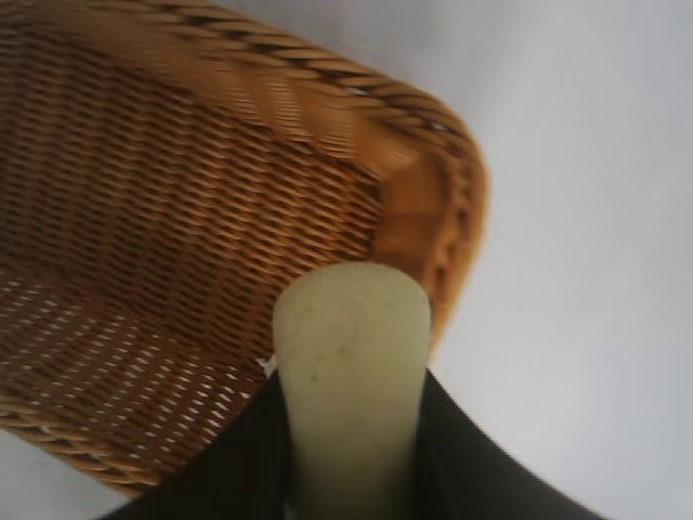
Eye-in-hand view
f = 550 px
Prompt: What's the depth of the surface at [118, 194] in this frame, in centimetres? Digits only.
Response: 29.0

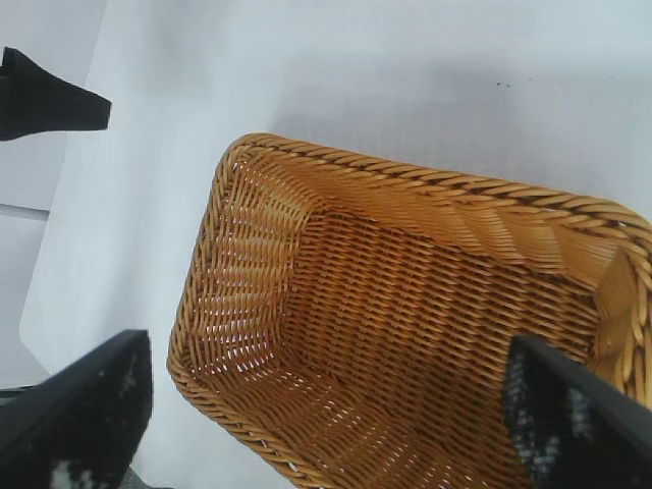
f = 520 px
Prompt: What's the depth of the surface at [489, 15] in this frame, in centimetres? Digits only.
Response: 35.5

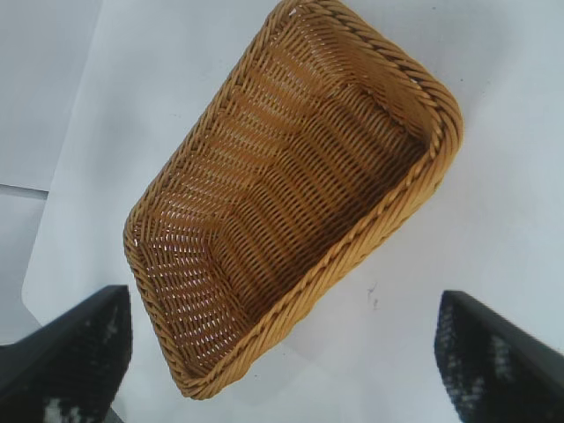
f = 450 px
Prompt: What's the depth of the surface at [92, 308] in this frame, in centimetres? Digits only.
Response: 10.1

